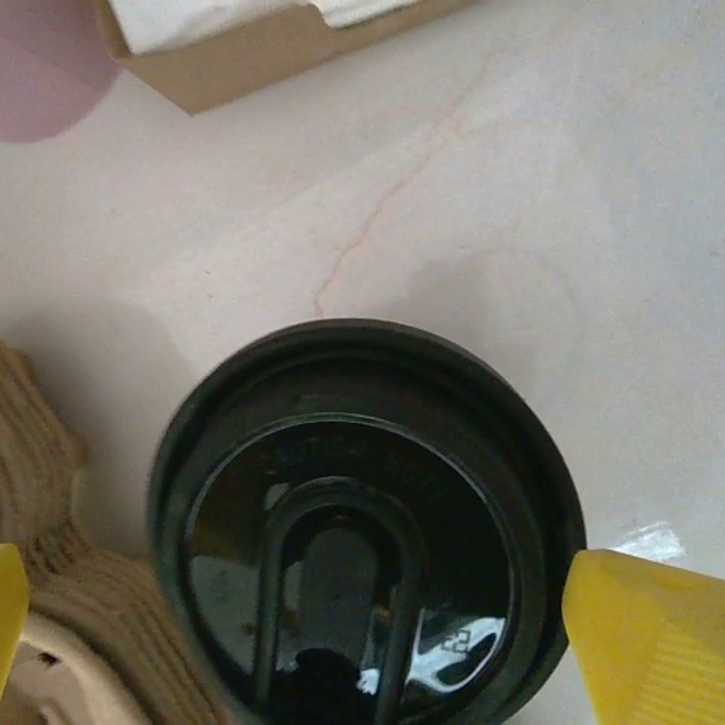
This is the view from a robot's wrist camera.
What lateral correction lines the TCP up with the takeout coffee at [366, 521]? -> 12 mm to the right
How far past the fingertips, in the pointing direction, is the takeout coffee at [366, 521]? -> 11 mm
